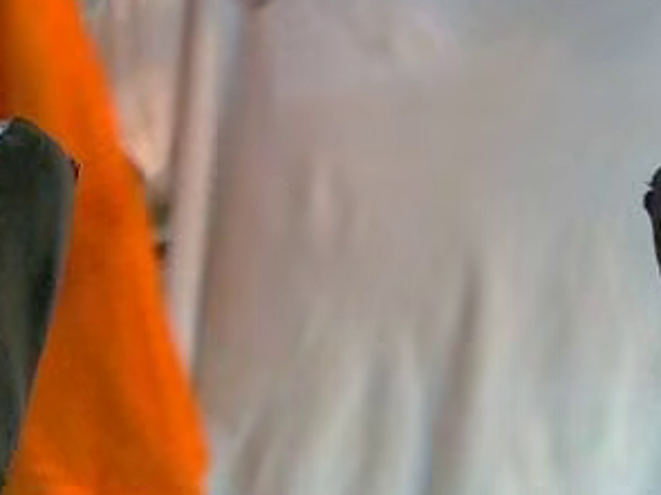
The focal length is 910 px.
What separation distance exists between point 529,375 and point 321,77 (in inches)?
7.98

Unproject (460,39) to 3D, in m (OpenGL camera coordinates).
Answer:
(0.062, 0.099, -0.426)

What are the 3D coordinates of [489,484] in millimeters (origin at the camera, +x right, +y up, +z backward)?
(92, -136, -549)

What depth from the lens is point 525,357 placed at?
50.9 centimetres

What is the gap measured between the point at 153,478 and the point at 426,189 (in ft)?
0.64

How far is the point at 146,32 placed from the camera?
1.433 feet

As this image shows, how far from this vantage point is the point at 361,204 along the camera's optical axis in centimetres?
47.9

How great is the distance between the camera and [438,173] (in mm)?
466

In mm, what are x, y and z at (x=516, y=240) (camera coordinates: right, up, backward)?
(96, 4, -478)

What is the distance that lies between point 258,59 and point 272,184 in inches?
2.79

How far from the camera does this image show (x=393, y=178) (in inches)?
18.50

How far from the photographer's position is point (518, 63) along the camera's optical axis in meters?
0.43

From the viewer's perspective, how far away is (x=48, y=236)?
0.301ft

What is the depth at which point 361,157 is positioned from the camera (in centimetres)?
46.5

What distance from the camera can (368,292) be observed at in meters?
0.51

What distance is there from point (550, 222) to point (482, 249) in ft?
0.12
